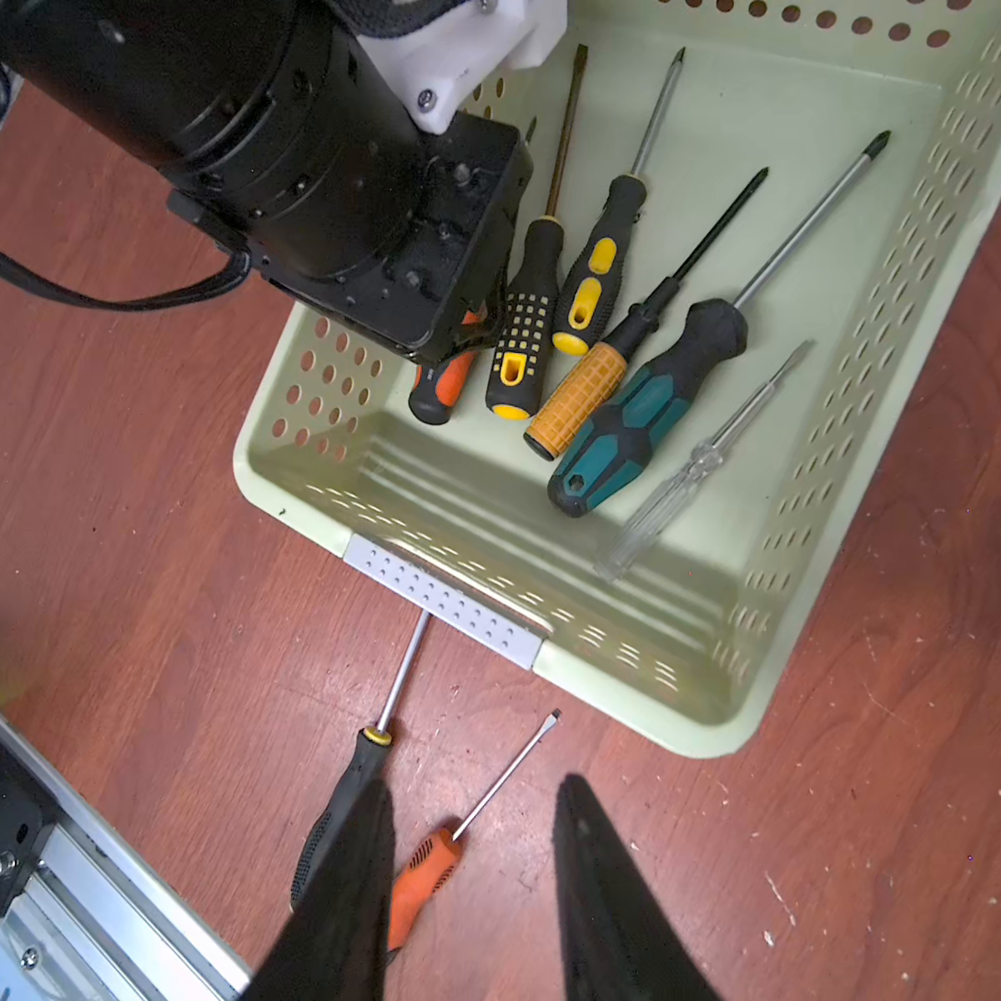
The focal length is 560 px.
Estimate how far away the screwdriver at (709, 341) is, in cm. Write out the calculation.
True span ≈ 19.9 cm
Edge pixels: (558, 508), (870, 165)
Span in pixels = sqrt((870 - 558)^2 + (508 - 165)^2) = 464 px
Distance from the camera = focal length * true span / span in pixels = 560 * 19.9 / 464 = 24.0 cm
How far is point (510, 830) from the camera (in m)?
0.258
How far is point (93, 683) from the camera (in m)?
0.335
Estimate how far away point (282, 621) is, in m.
0.304
